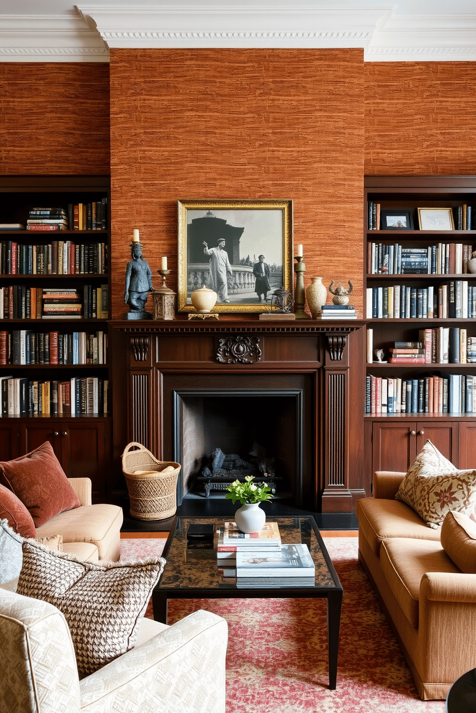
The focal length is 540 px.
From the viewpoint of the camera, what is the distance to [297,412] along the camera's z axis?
160 inches

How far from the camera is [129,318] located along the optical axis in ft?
12.8

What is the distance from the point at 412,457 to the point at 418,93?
2879 mm

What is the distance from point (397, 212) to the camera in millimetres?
4297

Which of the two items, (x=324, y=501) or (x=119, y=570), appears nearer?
(x=119, y=570)

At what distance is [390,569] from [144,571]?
131 centimetres

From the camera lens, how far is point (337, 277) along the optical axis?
4.06 meters

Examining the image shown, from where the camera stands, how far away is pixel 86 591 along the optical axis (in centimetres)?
128

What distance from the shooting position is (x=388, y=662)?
6.92 ft

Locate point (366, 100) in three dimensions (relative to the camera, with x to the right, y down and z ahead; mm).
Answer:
(1027, -2052, 4285)

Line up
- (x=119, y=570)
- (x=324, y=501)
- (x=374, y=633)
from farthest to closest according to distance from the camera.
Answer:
(x=324, y=501)
(x=374, y=633)
(x=119, y=570)

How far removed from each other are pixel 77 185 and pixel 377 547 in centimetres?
334

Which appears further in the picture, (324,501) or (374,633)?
(324,501)

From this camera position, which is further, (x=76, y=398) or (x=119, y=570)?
(x=76, y=398)

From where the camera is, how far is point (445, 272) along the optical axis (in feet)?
13.7

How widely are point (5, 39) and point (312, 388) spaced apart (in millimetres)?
3615

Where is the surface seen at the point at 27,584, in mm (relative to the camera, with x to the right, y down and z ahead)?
(-521, 565, 1323)

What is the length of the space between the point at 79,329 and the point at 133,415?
39.5 inches

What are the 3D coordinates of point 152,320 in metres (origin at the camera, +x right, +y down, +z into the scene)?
(-0.62, -0.26, 3.89)

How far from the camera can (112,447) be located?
161 inches

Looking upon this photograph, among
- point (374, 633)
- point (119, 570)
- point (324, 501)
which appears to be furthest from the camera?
point (324, 501)

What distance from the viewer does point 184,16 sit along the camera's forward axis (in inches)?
152

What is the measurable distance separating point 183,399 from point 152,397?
0.28m
